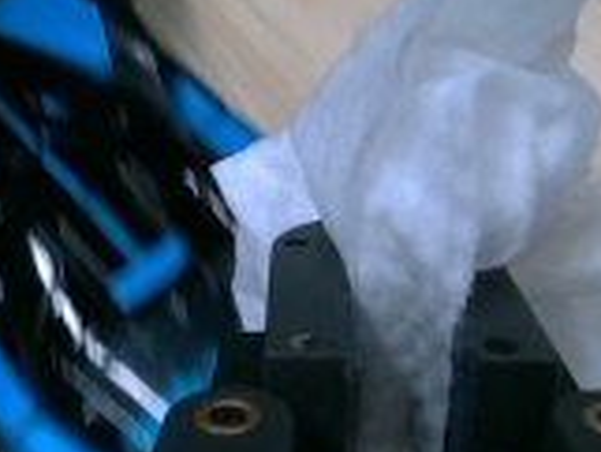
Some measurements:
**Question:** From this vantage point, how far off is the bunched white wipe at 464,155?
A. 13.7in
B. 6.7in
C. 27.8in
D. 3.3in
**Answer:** D

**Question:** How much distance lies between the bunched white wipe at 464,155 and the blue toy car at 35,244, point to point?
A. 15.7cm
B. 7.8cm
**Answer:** B

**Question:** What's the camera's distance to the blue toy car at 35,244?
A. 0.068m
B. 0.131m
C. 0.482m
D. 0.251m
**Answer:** B

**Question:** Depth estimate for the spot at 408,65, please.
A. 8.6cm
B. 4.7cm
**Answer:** A

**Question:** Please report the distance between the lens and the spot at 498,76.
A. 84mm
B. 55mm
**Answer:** A

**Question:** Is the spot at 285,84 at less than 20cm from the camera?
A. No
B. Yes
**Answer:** B

